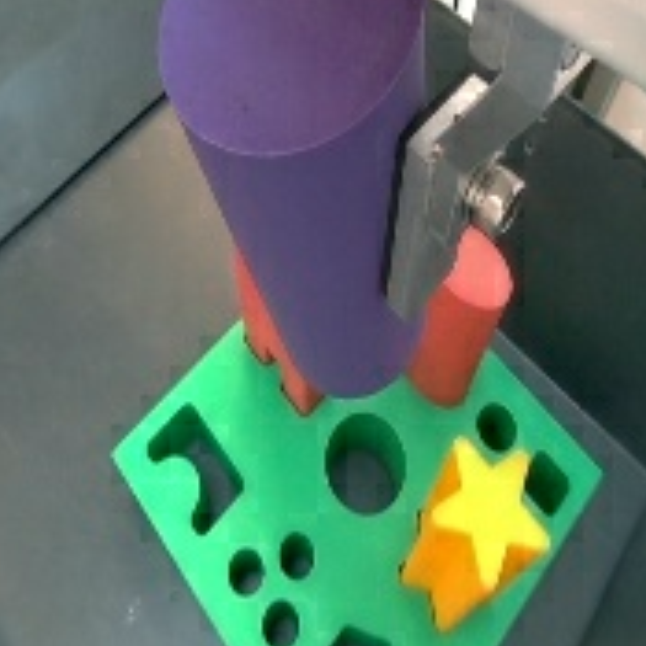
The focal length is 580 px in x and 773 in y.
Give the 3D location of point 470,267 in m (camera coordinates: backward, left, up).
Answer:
(-0.319, -0.081, 0.023)

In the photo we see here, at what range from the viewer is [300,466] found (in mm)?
378

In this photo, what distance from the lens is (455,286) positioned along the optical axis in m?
0.31

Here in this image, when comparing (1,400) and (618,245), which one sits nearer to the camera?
(618,245)

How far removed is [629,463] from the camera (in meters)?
0.44

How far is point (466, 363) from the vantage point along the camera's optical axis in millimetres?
351

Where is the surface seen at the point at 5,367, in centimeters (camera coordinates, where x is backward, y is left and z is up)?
(-45.0, 25.3, -2.6)

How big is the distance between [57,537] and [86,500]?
1.04 inches

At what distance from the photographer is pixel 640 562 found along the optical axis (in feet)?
1.31

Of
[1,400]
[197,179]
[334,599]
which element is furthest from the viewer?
[197,179]

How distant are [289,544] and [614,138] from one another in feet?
0.91

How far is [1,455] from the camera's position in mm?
423

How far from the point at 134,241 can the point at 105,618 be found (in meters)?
0.23

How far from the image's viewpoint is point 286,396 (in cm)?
39.5

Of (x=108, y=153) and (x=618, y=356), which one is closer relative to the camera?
(x=618, y=356)

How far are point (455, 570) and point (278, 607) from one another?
4.71 inches

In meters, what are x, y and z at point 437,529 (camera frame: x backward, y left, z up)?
(-0.269, -0.053, -0.072)

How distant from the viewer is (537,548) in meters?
0.26

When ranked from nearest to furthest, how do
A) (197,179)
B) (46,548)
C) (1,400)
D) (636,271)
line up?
(636,271) → (46,548) → (1,400) → (197,179)

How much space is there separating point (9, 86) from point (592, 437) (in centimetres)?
52.7

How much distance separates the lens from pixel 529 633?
0.39 m

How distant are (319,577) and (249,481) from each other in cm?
6.4

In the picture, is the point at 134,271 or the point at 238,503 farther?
the point at 134,271
